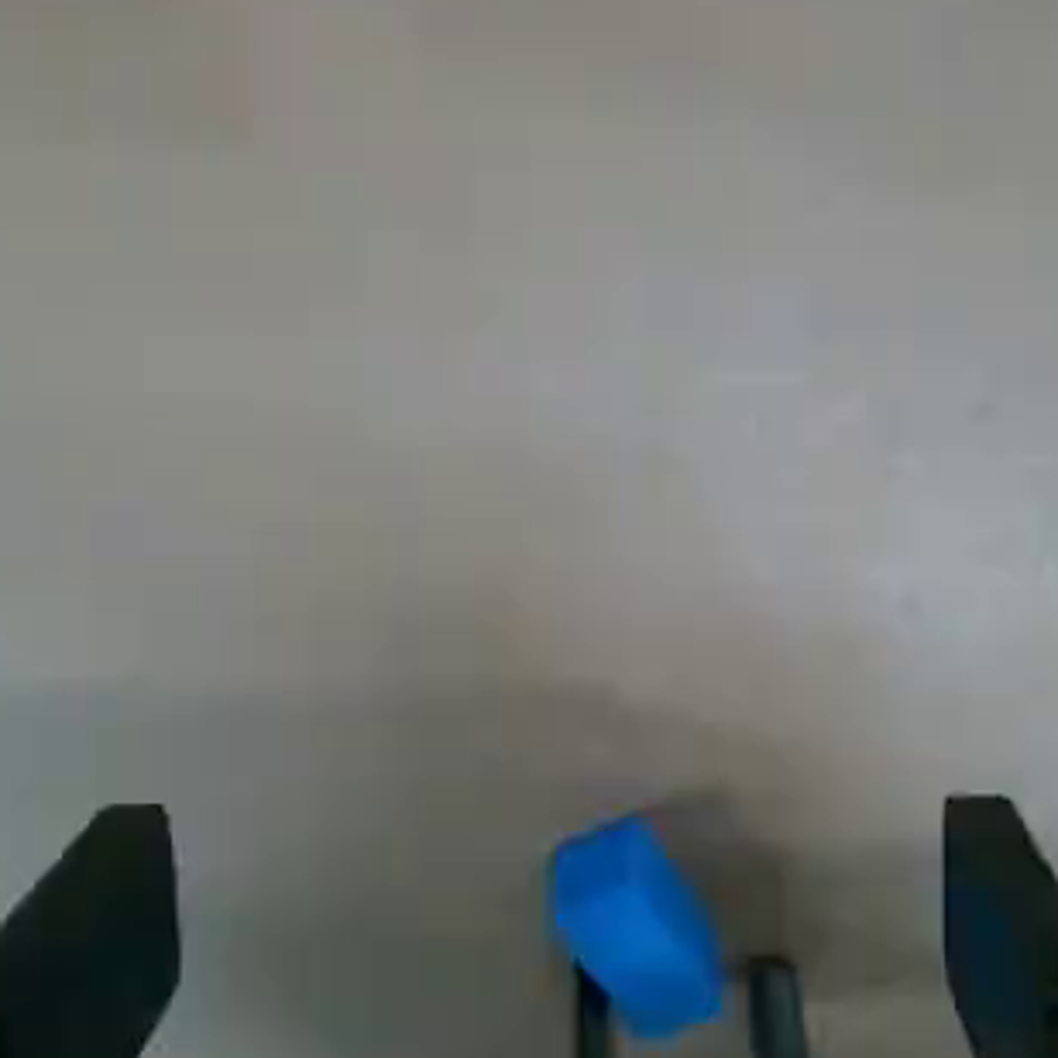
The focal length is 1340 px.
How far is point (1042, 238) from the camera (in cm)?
23.7
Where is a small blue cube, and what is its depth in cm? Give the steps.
Pixel: (626, 912)
Edge pixels: (582, 835), (689, 1023)
Size in the image = √((689 - 582)² + (1023 - 835)²) = 216 px
Physical size ≈ 4.3 cm
Distance from the camera = focal length · physical size / size in the image = 1340 · 4.3 / 216 = 26.7 cm
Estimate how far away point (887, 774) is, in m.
0.275
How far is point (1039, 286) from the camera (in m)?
0.240
